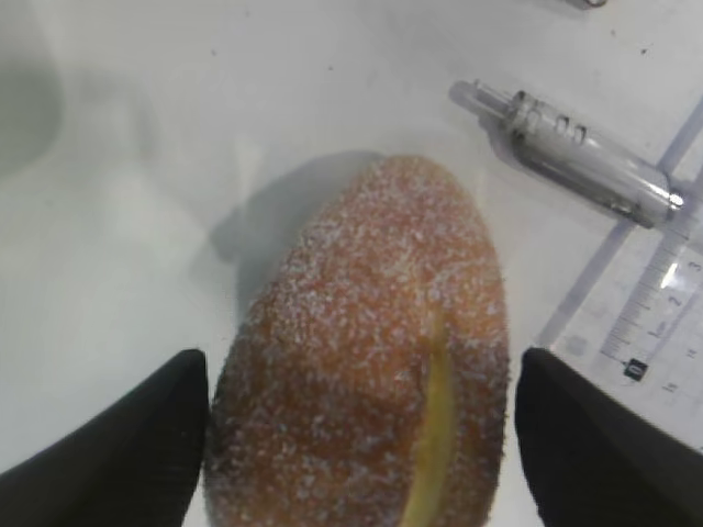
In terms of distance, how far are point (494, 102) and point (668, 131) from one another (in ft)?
0.149

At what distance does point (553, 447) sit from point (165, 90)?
0.128 m

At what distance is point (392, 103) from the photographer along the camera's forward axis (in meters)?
0.146

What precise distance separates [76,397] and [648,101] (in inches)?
7.25

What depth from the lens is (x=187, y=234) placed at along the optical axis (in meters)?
0.156

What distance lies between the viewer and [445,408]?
0.102m

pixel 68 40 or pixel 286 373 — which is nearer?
pixel 286 373

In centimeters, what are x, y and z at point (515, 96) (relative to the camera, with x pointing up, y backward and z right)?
(3.8, -13.8, 4.1)

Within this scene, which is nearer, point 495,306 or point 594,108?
point 495,306

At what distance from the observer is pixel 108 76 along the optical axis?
0.149 m

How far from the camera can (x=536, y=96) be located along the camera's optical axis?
142 millimetres

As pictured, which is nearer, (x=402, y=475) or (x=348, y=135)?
(x=402, y=475)

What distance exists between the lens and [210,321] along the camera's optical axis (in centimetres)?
16.0

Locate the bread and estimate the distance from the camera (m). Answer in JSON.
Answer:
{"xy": [368, 352], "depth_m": 0.097}

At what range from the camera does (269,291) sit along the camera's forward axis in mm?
106

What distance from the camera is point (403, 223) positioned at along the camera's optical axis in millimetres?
107

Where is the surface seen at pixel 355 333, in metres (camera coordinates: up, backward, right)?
(-0.016, -0.097, 0.001)

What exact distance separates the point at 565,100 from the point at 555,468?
0.300 feet
